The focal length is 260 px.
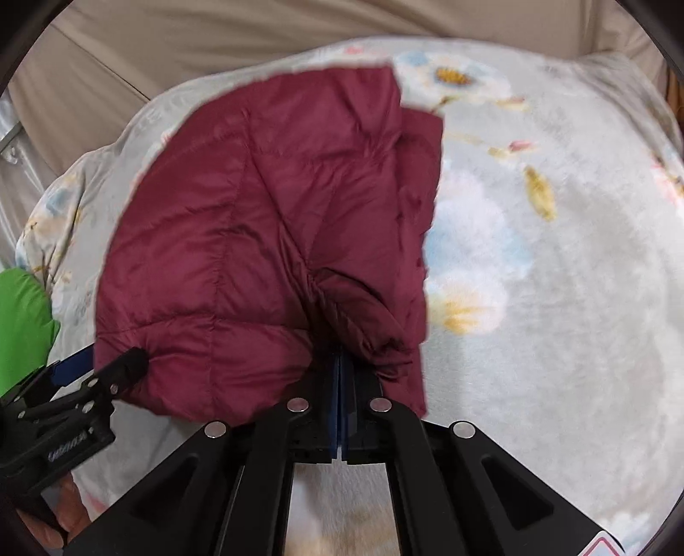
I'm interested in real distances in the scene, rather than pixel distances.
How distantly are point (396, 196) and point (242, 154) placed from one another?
0.320 ft

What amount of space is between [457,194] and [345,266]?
0.479 feet

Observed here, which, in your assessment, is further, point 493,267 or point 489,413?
point 493,267

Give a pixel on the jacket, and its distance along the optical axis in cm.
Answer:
(256, 239), 13.1 cm

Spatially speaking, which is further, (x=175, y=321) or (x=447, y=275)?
(x=447, y=275)

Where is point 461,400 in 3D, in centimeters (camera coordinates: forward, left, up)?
(13.8, -6.9, -6.8)

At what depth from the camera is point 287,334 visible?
12.8 cm

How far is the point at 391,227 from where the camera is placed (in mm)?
122

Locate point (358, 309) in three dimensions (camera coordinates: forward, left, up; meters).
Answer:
(0.108, -0.005, -0.009)

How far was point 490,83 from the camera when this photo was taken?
25.5 centimetres

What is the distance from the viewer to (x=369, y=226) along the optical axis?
121 millimetres

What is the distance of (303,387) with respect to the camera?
8.8cm

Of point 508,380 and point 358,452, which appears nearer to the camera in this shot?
point 358,452

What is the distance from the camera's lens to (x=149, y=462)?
0.465 feet

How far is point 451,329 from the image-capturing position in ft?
0.522

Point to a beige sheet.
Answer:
[213, 38]

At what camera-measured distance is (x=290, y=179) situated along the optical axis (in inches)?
5.34

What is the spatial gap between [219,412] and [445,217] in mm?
203

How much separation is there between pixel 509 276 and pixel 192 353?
0.207m
